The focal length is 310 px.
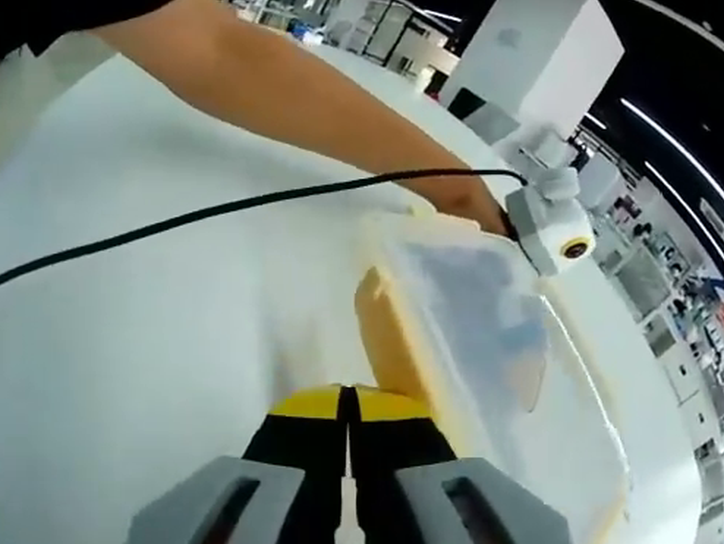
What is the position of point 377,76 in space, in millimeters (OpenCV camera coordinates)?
(68, -771, 1053)

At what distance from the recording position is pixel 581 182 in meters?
1.883

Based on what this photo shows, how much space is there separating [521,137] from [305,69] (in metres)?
2.969

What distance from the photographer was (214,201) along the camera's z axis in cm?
22.2

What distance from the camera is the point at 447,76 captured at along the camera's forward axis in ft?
9.719

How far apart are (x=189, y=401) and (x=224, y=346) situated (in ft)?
0.126

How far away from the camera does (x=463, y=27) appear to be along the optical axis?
2.611 meters

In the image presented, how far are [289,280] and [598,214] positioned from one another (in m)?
2.552

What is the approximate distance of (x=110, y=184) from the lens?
0.582 feet

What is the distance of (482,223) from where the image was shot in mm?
257

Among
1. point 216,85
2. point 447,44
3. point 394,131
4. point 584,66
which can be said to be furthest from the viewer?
point 447,44

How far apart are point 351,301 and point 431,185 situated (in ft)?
0.422

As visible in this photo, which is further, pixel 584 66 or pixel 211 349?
pixel 584 66

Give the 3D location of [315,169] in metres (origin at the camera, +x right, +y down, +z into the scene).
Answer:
(-0.051, -0.113, 0.326)

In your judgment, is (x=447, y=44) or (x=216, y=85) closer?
(x=216, y=85)

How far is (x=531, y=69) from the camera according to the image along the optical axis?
202.5 centimetres

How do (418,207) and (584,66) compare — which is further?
(584,66)

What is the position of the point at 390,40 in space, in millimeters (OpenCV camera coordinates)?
(628, -4654, 4951)

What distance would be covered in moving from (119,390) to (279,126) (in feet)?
0.699

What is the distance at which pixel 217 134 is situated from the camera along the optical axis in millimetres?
289

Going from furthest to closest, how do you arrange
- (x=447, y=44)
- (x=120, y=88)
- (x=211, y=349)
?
(x=447, y=44) > (x=120, y=88) > (x=211, y=349)

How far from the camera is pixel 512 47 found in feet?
7.035

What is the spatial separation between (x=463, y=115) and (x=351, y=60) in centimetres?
171.7
